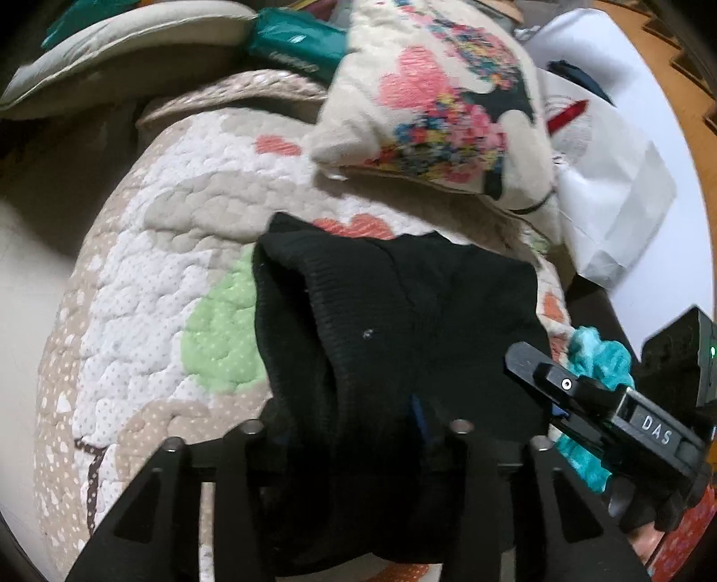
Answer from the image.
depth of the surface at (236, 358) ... 13.4 cm
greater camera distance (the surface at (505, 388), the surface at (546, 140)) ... the surface at (546, 140)
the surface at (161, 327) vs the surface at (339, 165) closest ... the surface at (161, 327)
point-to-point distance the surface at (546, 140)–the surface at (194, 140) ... 42.5 cm
